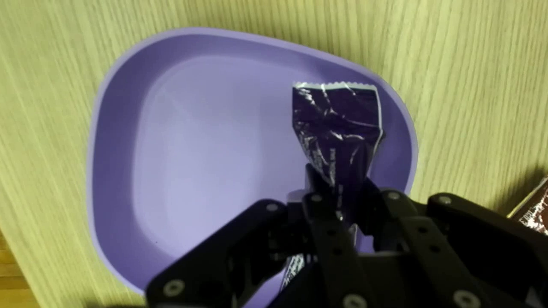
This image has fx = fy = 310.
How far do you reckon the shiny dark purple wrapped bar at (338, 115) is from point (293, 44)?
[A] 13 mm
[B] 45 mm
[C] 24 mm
[B]
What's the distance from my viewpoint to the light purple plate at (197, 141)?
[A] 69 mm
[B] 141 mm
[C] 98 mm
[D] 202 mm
[D]
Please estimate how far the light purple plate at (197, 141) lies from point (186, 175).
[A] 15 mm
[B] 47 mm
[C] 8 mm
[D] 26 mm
[D]
